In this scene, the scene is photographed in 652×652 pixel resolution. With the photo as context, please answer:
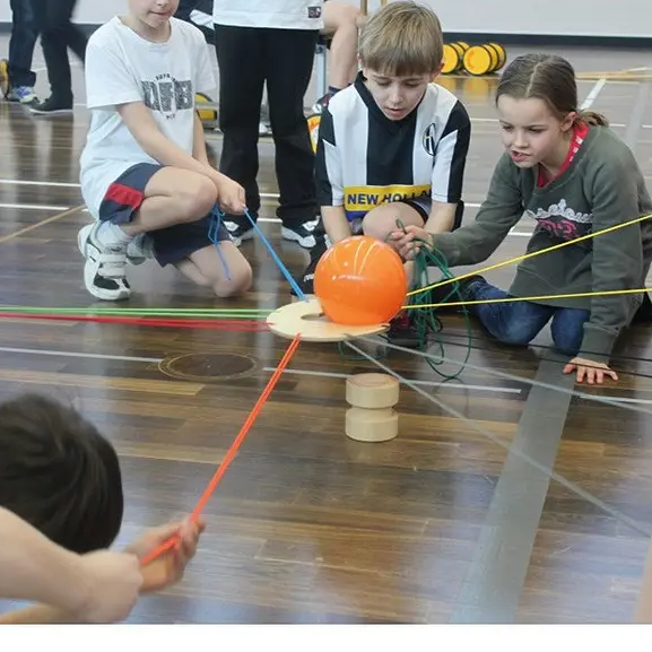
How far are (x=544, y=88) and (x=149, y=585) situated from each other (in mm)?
1761

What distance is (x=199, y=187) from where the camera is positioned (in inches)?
141

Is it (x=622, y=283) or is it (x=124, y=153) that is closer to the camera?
(x=622, y=283)

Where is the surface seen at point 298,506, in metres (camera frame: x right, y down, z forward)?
(-0.05, 0.35, 2.34)

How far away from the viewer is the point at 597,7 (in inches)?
425

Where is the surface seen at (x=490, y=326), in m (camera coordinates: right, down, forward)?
(0.46, 0.00, 3.33)

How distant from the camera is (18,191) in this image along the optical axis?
5.12 meters

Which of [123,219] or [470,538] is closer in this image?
[470,538]

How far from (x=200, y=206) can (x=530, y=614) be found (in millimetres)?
1984

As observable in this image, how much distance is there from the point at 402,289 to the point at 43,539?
1.67m

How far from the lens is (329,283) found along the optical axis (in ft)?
9.35

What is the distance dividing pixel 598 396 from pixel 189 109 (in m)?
1.67

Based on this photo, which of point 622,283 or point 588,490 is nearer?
point 588,490

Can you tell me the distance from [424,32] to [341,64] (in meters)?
2.86

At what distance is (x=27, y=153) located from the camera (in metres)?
6.01

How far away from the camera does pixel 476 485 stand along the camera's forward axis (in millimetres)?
2428

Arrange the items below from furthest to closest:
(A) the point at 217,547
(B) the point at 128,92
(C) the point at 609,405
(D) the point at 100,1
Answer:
(D) the point at 100,1 → (B) the point at 128,92 → (C) the point at 609,405 → (A) the point at 217,547

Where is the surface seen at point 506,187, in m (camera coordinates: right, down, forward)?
(0.49, -0.38, 3.23)

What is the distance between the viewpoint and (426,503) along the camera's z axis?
235 centimetres

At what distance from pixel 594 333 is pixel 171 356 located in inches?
43.3

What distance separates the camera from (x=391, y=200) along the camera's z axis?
346 cm

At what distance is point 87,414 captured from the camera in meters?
2.75

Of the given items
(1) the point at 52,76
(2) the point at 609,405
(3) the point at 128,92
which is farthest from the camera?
(1) the point at 52,76
